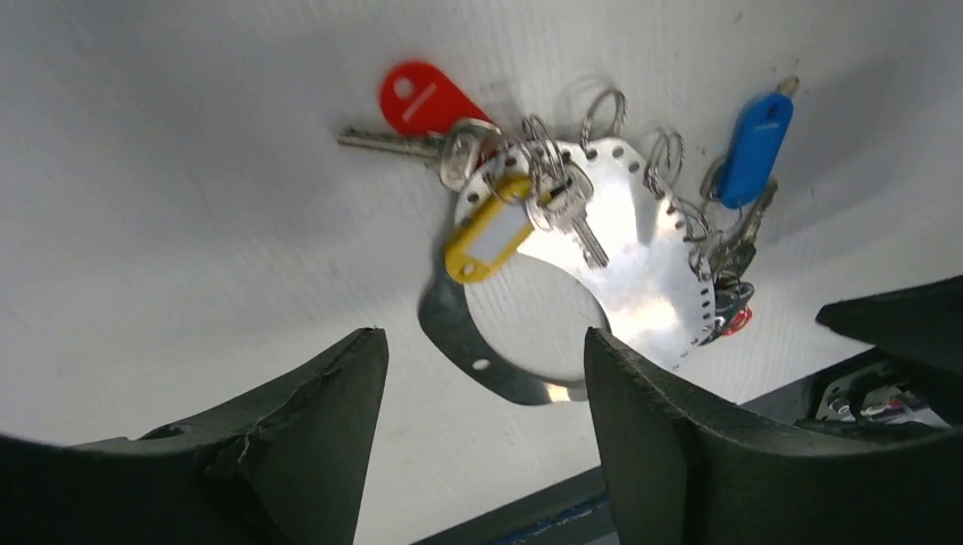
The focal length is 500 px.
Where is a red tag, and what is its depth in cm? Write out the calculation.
Location: (426, 102)
Edges: (401, 134), (453, 83)
Apparent size = sqrt((453 - 401)^2 + (134 - 83)^2) = 73 px
Physical size: about 2.3 cm
Depth = focal length * physical size / apparent size = 500 * 2.3 / 73 = 15.8 cm
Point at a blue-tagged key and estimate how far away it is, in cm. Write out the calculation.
Location: (763, 124)
Edges: (730, 208), (778, 92)
Apparent size = sqrt((778 - 730)^2 + (208 - 92)^2) = 126 px
Physical size: about 4.9 cm
Depth = focal length * physical size / apparent size = 500 * 4.9 / 126 = 19.4 cm
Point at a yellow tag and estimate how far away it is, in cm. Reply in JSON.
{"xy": [490, 237], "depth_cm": 18.3}
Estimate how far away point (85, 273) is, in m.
0.157
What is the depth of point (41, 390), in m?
0.179
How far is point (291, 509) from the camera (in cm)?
8.0
